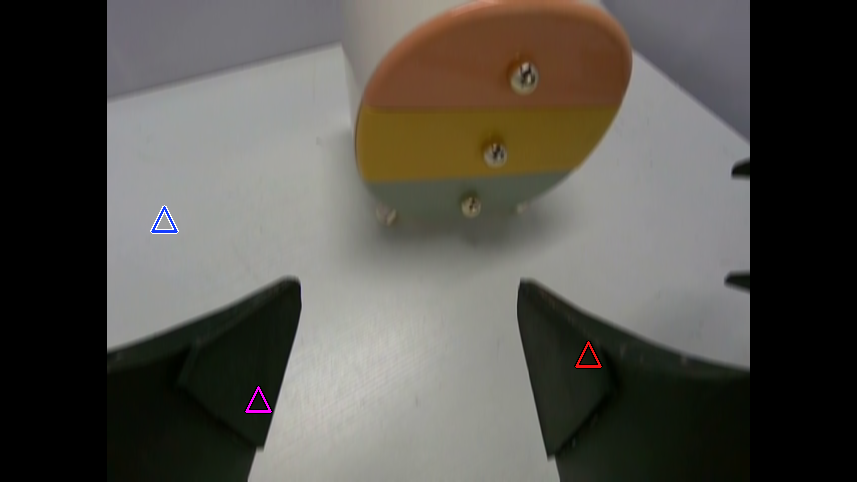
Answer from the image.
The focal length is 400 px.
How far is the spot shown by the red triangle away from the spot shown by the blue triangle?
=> Approx. 45.2 centimeters
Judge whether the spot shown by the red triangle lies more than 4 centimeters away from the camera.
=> Yes
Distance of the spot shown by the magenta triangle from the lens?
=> Approx. 11.3 centimeters
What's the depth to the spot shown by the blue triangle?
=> Approx. 41.2 centimeters
